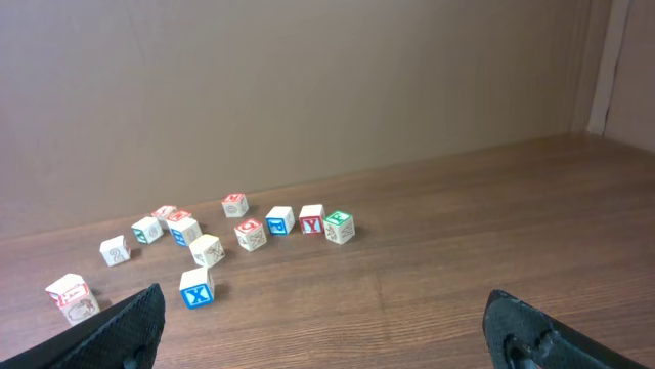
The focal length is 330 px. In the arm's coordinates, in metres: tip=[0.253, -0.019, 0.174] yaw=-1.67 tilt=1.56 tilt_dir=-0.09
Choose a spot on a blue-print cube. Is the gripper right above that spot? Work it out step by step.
Blue-print cube: at (197, 282)
Going straight down, the gripper lands: below the image
Gap right in the image ≈ -0.172 m
Gap up in the image ≈ 0.213 m
Image right, in the arm's axes = (cos(yaw), sin(yaw)) = (cos(-1.67), sin(-1.67)) = (-0.099, -0.995)
Image up, in the arm's axes = (-sin(yaw), cos(yaw)) = (0.995, -0.099)
Move = gap right × image right + gap up × image up = -0.172 × (-0.099, -0.995) + 0.213 × (0.995, -0.099) = (0.229, 0.150) m
Target = tip + move = (0.253, -0.019) + (0.229, 0.150) = (0.482, 0.131) m
Distance to move = √(0.229² + 0.150²) = 0.274 m
Lined up (within 0.02 m)? 0.274 ≥ 0.02, so no
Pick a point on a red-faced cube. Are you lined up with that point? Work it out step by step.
Red-faced cube: at (312, 213)
Going straight down, the gripper lands: below the image
Gap right in the image ≈ -0.046 m
Gap up in the image ≈ 0.331 m
Image right, in the arm's axes = (cos(yaw), sin(yaw)) = (cos(-1.67), sin(-1.67)) = (-0.099, -0.995)
Image up, in the arm's axes = (-sin(yaw), cos(yaw)) = (0.995, -0.099)
Move = gap right × image right + gap up × image up = -0.046 × (-0.099, -0.995) + 0.331 × (0.995, -0.099) = (0.334, 0.013) m
Target = tip + move = (0.253, -0.019) + (0.334, 0.013) = (0.587, -0.006) m
Distance to move = √(0.334² + 0.013²) = 0.334 m
Lined up (within 0.02 m)? 0.334 ≥ 0.02, so no
